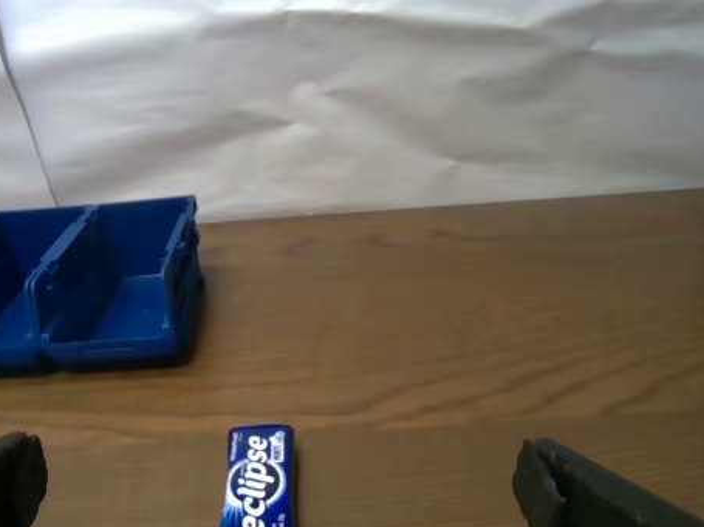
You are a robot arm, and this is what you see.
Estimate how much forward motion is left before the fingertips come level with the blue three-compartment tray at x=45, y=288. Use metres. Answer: About 0.240m.
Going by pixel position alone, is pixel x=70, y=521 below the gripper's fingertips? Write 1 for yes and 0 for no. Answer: 1.
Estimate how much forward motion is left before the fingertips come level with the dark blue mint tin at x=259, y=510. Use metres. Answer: About 0.095m.
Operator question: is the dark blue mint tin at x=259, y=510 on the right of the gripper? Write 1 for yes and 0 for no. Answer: 0
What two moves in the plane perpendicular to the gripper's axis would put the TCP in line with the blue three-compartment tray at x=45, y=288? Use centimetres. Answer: Left 17.7cm, down 10.1cm.
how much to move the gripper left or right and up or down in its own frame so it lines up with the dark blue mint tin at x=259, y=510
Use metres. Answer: Left 0.015m, down 0.147m.
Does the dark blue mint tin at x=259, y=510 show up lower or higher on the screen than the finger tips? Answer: Lower.
